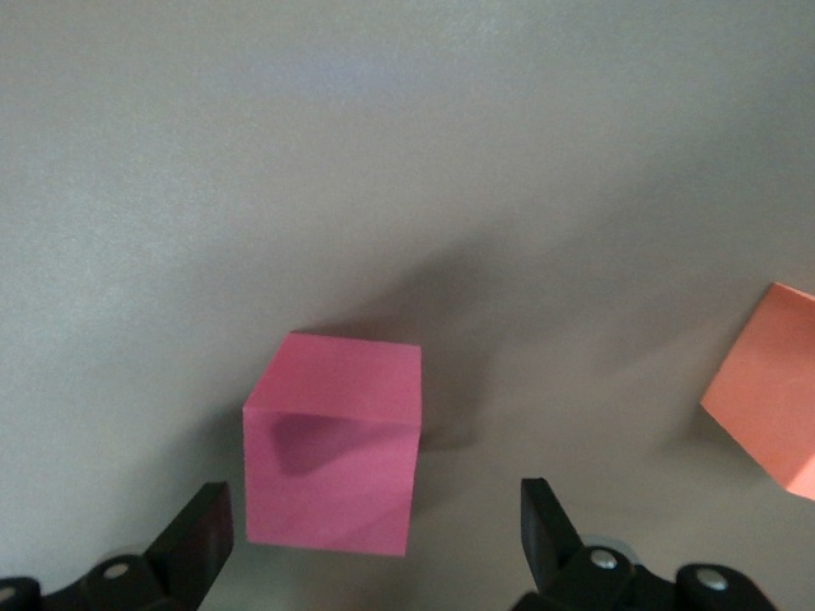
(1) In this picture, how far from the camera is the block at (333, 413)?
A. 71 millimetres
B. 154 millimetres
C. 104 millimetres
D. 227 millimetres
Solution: B.
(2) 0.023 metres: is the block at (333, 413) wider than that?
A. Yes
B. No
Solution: A.
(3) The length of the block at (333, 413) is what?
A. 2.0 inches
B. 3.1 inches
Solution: B.
